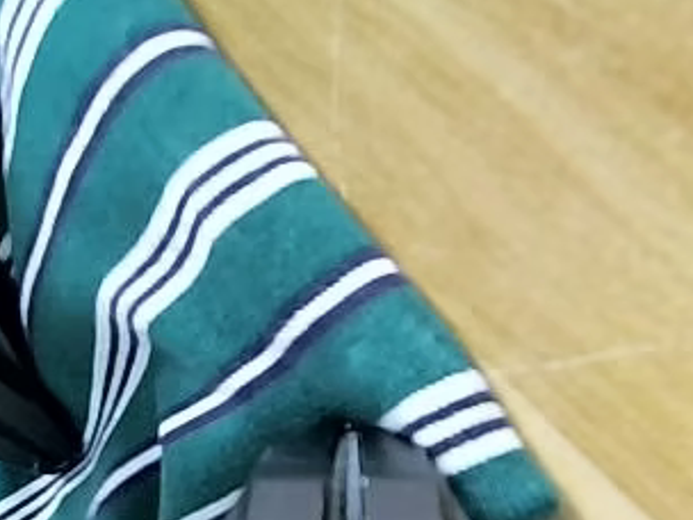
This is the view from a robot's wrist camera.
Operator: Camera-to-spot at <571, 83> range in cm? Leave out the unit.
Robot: 7.1
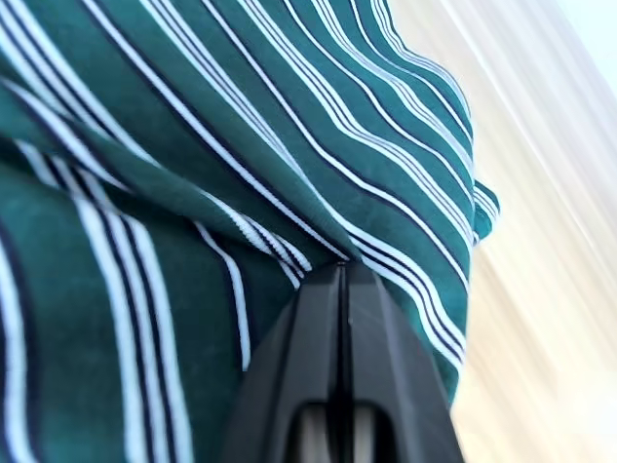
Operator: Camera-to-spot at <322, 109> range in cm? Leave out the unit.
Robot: 13.2
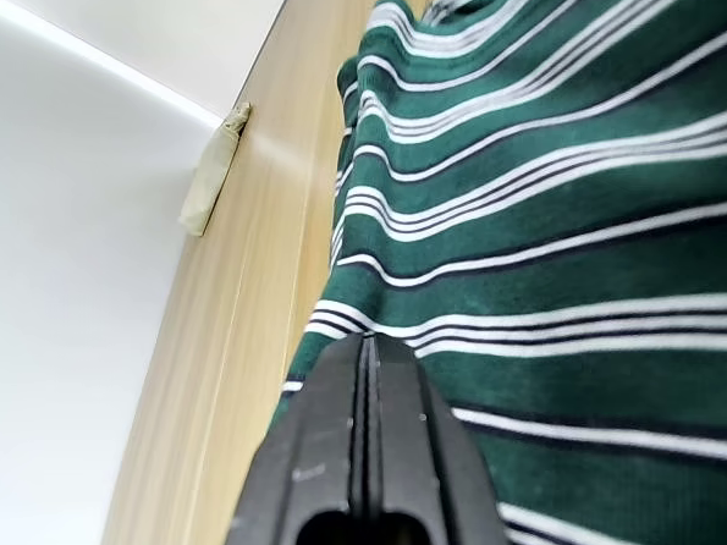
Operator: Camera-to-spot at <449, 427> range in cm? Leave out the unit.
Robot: 6.0
